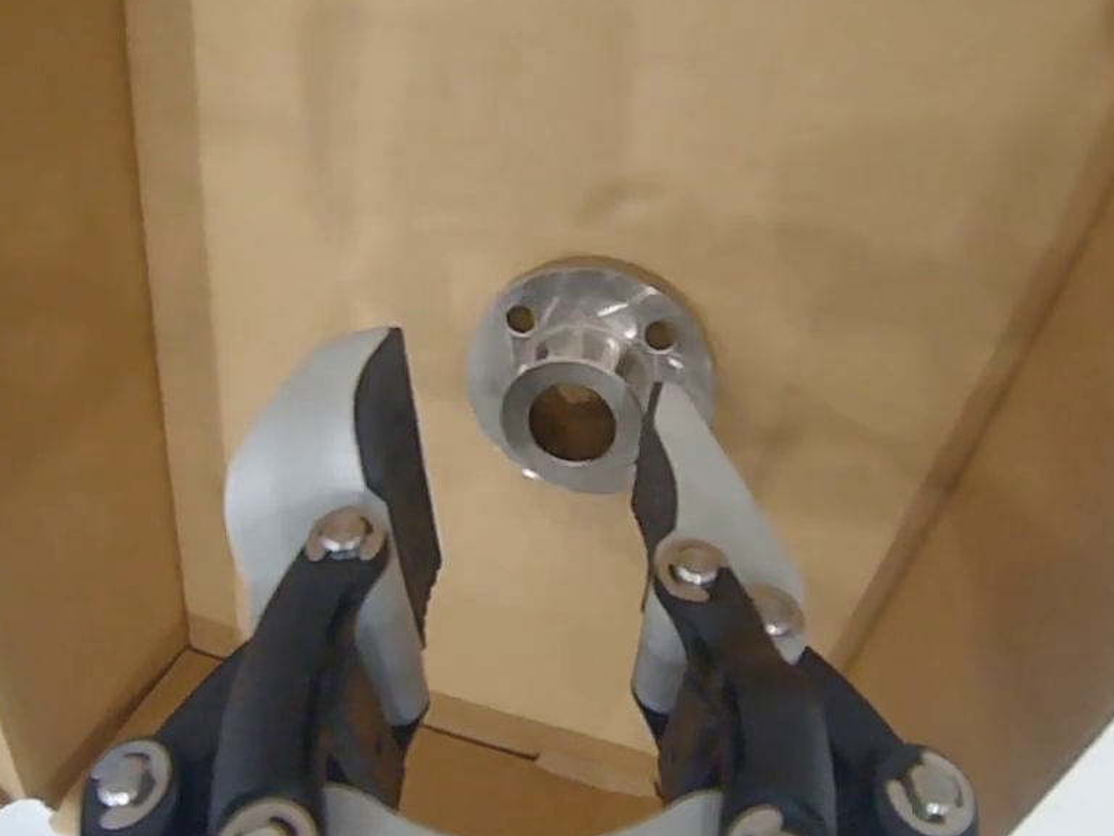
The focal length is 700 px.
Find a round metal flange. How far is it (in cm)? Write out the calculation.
Location: (566, 359)
Opposite edges: (497, 443), (675, 299)
Size in the image = sqrt((675 - 497)^2 + (443 - 299)^2) = 229 px
Physical size ≈ 4.8 cm
Depth = focal length * physical size / size in the image = 700 * 4.8 / 229 = 14.7 cm
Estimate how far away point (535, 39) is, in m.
0.129
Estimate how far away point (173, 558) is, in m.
0.214
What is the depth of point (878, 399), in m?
0.145
